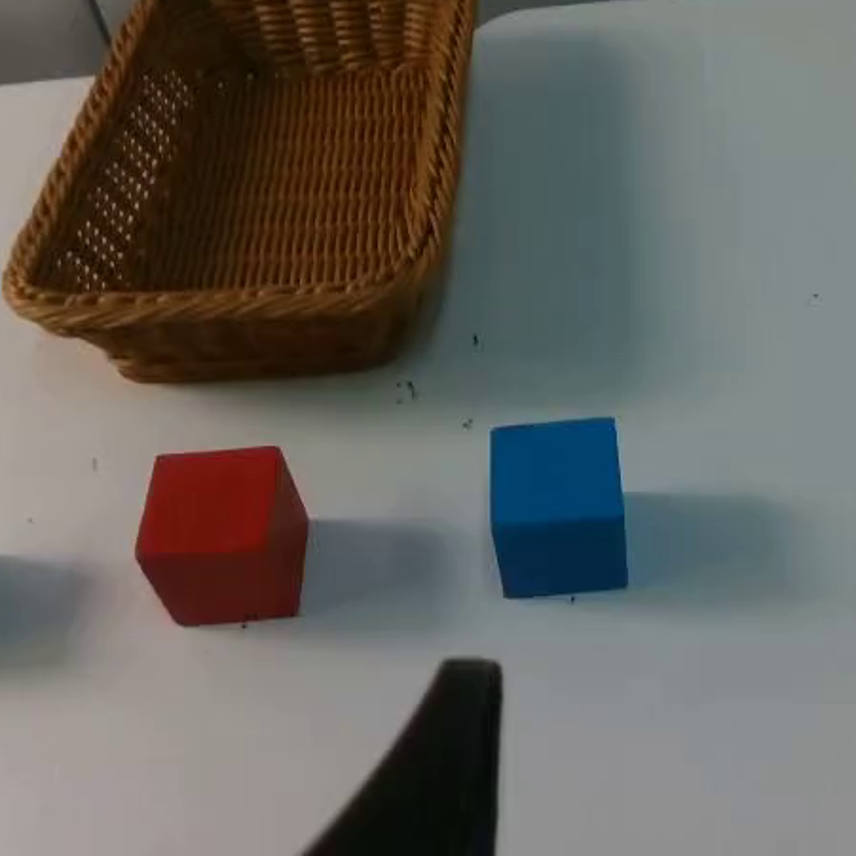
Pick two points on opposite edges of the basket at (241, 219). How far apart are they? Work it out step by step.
True span ~ 20.1 cm
Edge pixels: (65, 147), (454, 187)
Apparent span = sqrt((454 - 65)**2 + (187 - 147)**2) = 391 px
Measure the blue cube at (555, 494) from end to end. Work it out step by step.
True span ~ 6.8 cm
Edge pixels: (549, 424), (564, 593)
Apparent span = sqrt((564 - 549)**2 + (593 - 424)**2) = 170 px
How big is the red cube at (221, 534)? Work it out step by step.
True span ~ 6.8 cm
Edge pixels: (216, 452), (227, 621)
Apparent span = sqrt((227 - 216)**2 + (621 - 452)**2) = 169 px
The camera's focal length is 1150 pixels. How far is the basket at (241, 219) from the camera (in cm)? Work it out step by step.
Distance = focal length * true span / apparent span = 1150 * 20.1 / 391 = 59.1 cm
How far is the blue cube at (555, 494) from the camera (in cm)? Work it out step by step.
Distance = focal length * true span / apparent span = 1150 * 6.8 / 170 = 46.0 cm
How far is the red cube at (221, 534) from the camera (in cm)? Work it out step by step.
Distance = focal length * true span / apparent span = 1150 * 6.8 / 169 = 46.3 cm
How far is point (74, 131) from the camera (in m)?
0.591
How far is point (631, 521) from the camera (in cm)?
48.7
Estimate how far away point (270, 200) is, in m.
0.642
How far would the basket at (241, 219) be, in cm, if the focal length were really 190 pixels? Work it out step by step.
Distance = focal length * true span / apparent span = 190 * 20.1 / 391 = 9.8 cm
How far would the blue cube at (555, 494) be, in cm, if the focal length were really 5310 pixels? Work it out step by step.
Distance = focal length * true span / apparent span = 5310 * 6.8 / 170 = 212.4 cm
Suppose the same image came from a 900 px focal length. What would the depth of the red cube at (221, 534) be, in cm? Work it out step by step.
Distance = focal length * true span / apparent span = 900 * 6.8 / 169 = 36.2 cm
